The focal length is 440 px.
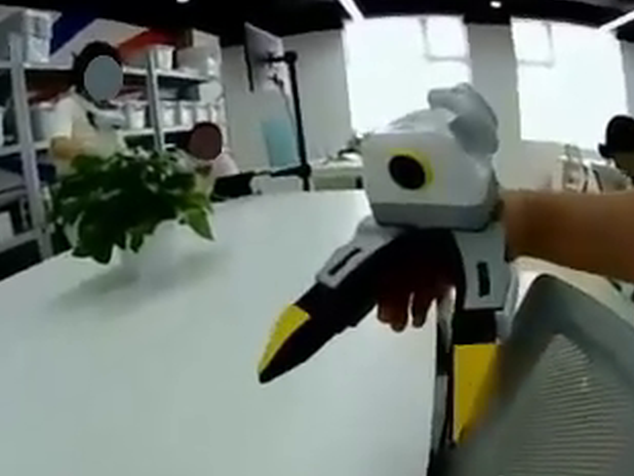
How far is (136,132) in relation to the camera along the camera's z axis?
326.4 cm

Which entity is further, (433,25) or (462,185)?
(433,25)

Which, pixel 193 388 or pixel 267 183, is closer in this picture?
pixel 193 388

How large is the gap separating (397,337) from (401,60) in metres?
5.698

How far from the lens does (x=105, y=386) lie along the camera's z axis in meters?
0.489

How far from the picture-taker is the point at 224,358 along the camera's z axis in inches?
21.84

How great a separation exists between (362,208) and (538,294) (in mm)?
1298

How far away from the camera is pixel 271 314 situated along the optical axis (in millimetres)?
691

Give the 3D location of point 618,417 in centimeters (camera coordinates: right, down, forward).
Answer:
(17.9, 9.2, 19.1)

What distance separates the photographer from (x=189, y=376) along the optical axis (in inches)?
20.14

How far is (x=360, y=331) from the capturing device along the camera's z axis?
61.5 cm

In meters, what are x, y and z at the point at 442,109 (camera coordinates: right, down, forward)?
(0.075, -0.078, 0.246)

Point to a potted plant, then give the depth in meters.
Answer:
[122, 195], 0.833 meters

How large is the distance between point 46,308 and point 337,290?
79.1 centimetres

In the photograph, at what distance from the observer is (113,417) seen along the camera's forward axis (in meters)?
0.424

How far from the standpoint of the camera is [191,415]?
16.94 inches

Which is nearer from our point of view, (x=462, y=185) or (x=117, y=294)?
(x=462, y=185)

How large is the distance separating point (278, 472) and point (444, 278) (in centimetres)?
22.4
